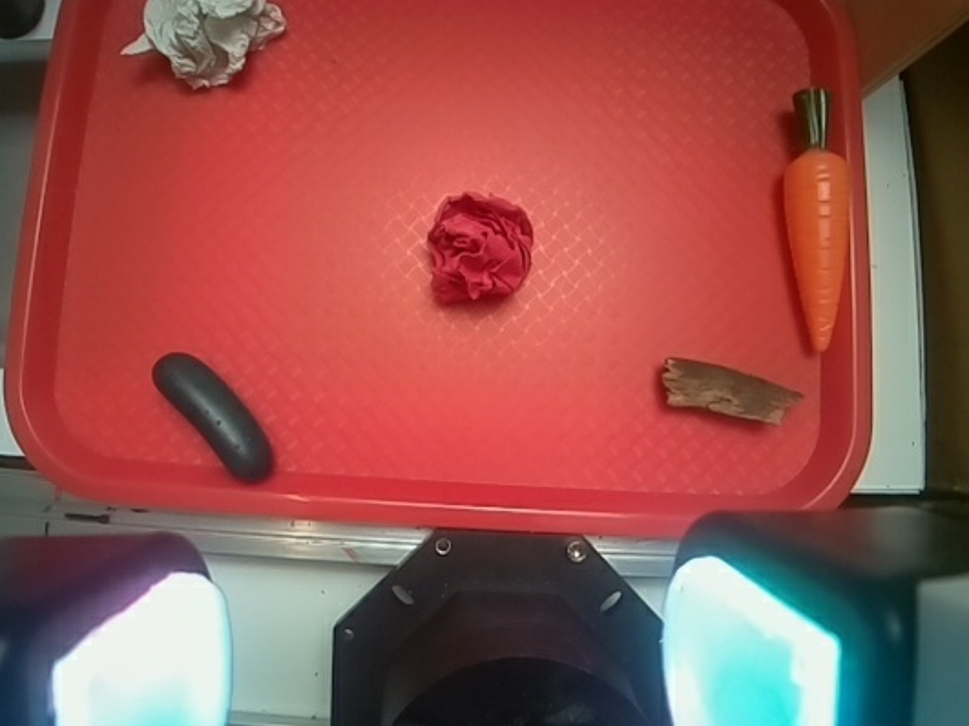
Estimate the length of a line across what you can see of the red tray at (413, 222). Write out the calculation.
True size ≈ 41.5 cm
Edge pixels: (27, 199), (865, 250)
Size in the image = √((865 − 27)² + (250 − 199)²) = 840 px
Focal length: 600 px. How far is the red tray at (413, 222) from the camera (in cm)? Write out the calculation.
Distance = focal length × true size / size in the image = 600 × 41.5 / 840 = 29.6 cm
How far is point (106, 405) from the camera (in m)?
0.294
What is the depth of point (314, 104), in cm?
30.4
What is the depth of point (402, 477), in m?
0.290
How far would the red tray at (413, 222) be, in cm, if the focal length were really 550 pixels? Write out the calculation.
Distance = focal length × true size / size in the image = 550 × 41.5 / 840 = 27.2 cm
